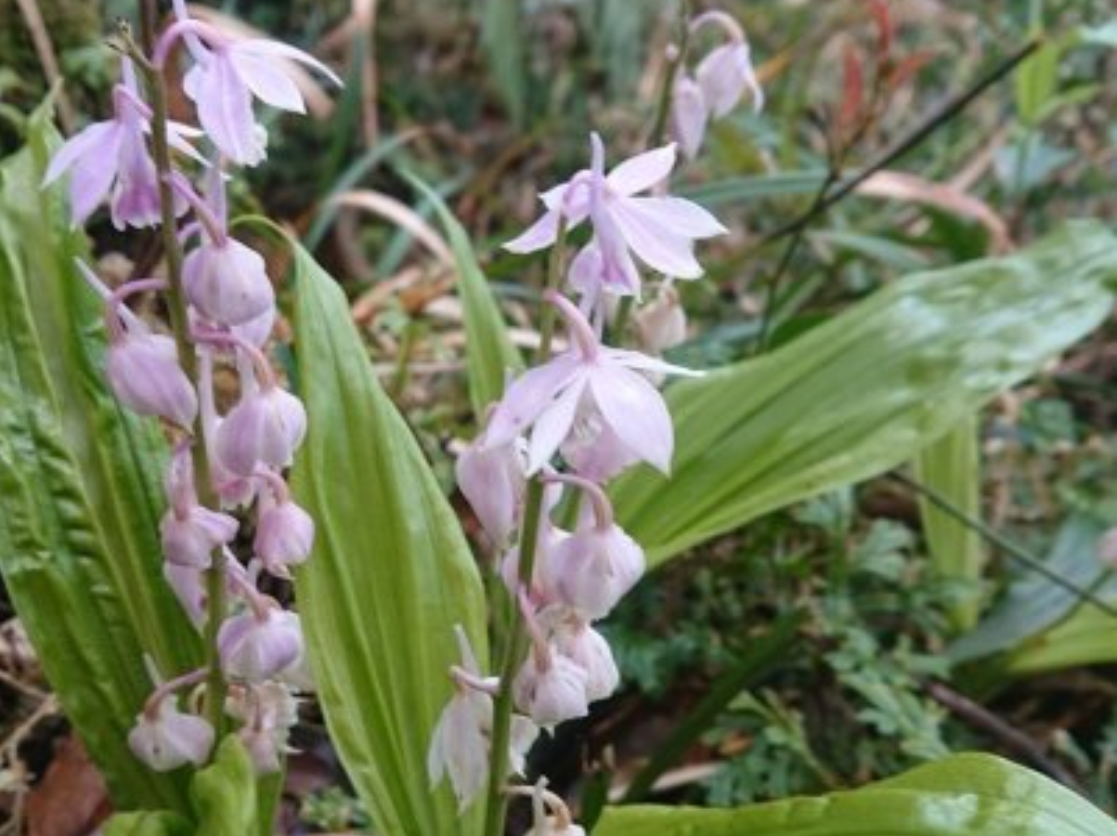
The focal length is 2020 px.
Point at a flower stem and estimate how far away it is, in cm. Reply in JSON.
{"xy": [511, 659], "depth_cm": 36.4}
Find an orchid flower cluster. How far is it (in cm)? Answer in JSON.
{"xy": [572, 463], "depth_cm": 35.1}
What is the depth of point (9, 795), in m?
0.483
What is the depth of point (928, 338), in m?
0.483
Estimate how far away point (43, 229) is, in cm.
42.0
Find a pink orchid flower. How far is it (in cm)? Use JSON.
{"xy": [622, 221], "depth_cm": 33.9}
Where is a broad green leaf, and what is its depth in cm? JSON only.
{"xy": [385, 611], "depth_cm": 41.5}
